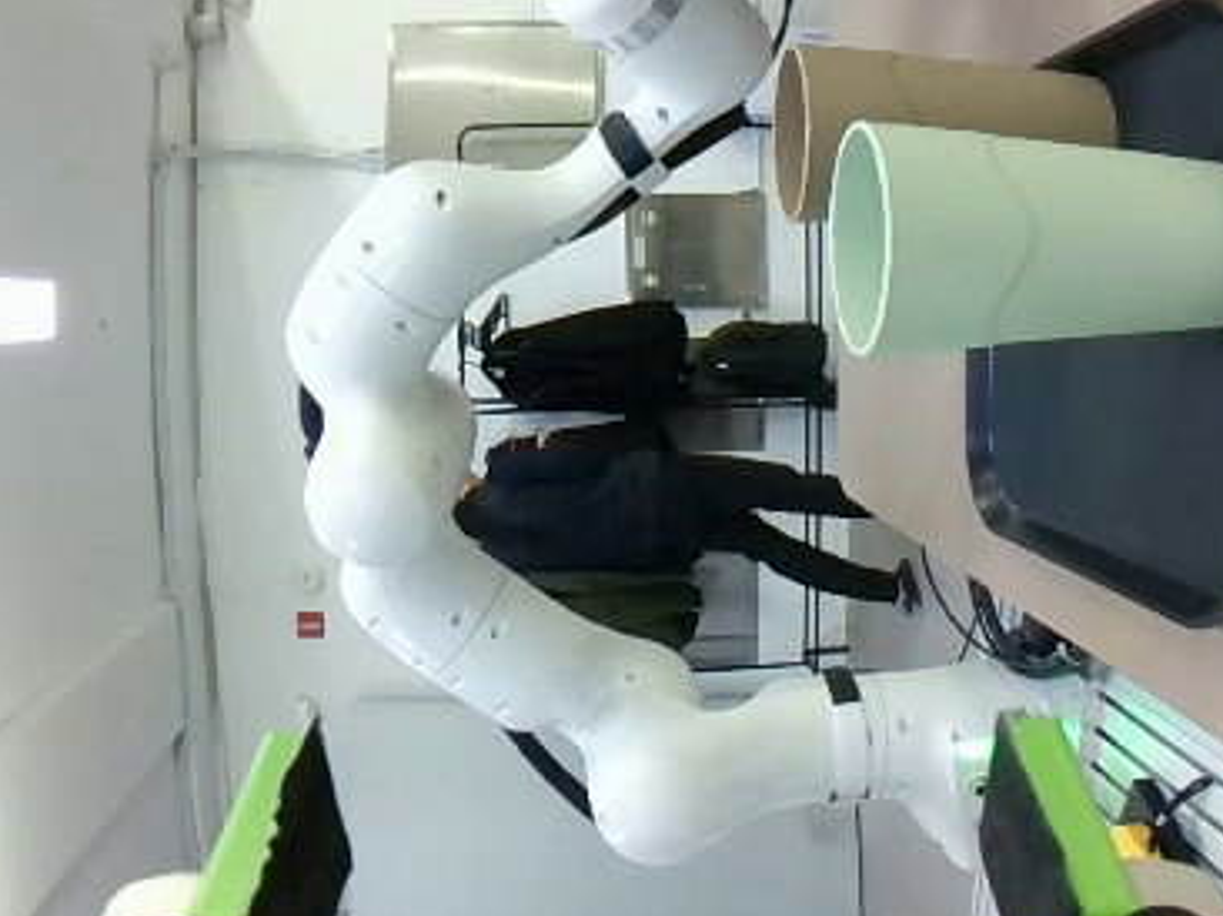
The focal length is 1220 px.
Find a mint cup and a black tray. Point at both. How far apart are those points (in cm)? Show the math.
Mint cup: pixel (977, 239), depth ≈ 39.8 cm
Black tray: pixel (1117, 452), depth ≈ 55.4 cm
Gap across the image ≈ 14.2 cm
Depth gap = 55.4 - 39.8 = 15.6 cm
Total distance = √(gap across the image² + depth gap²) = √(14.2² + 15.6²) = 21.1 cm
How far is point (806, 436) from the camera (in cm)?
415.8
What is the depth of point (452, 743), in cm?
444.7
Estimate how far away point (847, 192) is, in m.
0.47
